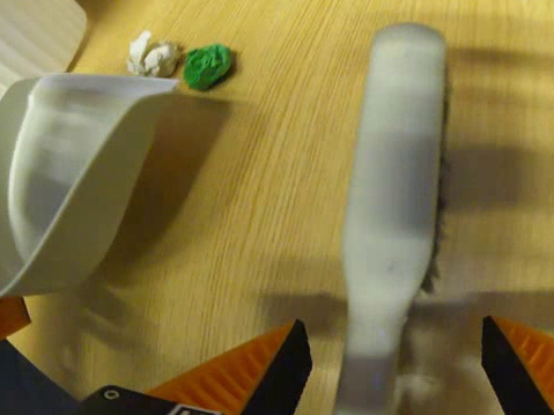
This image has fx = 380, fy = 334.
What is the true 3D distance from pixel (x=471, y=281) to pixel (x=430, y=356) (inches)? ~1.7 in
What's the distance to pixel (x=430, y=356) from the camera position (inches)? ~5.8 in
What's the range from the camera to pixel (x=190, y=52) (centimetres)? ~22.5 cm
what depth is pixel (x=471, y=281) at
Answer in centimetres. ~14.9 cm
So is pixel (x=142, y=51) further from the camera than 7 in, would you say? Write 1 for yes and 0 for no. 1
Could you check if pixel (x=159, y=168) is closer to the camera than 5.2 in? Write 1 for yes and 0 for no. 0
